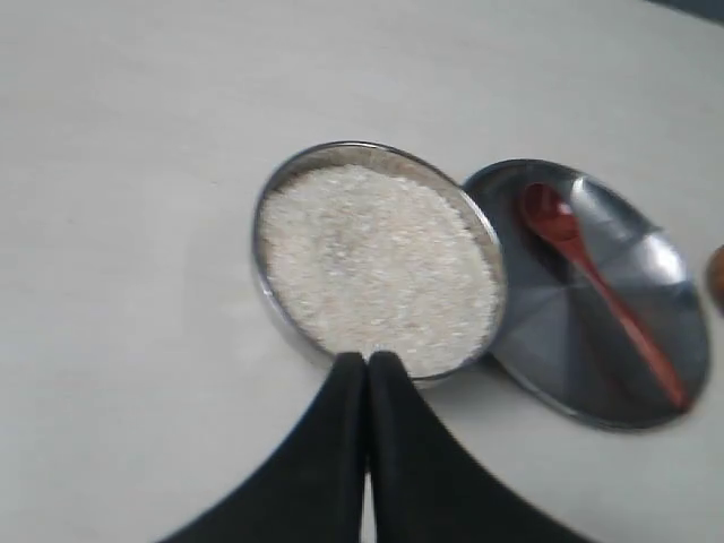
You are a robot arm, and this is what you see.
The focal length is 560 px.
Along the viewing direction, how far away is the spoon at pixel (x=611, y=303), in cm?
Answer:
39.2 centimeters
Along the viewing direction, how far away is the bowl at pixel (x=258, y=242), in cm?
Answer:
26.2 centimeters
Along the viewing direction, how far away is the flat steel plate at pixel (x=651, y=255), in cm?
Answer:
42.1 centimeters
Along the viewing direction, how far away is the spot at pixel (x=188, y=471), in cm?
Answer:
26.1 centimeters
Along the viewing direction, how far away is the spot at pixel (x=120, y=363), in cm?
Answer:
27.5 centimeters
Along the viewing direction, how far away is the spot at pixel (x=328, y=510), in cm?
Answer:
6.3 centimeters
